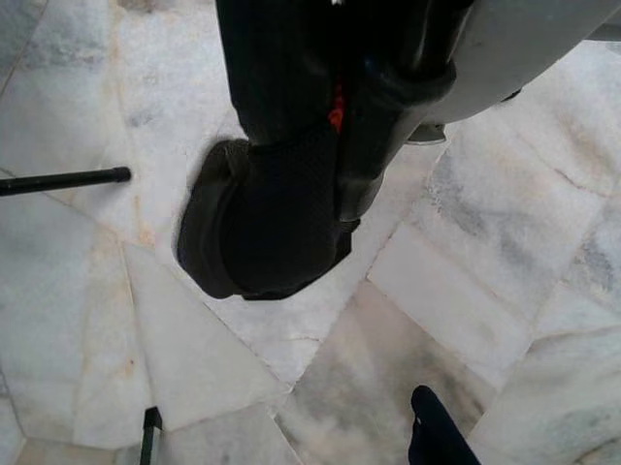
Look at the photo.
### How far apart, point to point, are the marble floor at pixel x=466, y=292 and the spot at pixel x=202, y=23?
60.6 centimetres

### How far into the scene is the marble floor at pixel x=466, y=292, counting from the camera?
64.9 centimetres

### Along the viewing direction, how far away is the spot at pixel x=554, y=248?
64.4 centimetres

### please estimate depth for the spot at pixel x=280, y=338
65.4 centimetres

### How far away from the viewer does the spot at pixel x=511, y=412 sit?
67.6 centimetres

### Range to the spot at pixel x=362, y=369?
66.3 centimetres

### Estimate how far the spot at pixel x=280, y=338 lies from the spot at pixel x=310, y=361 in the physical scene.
6.6 centimetres

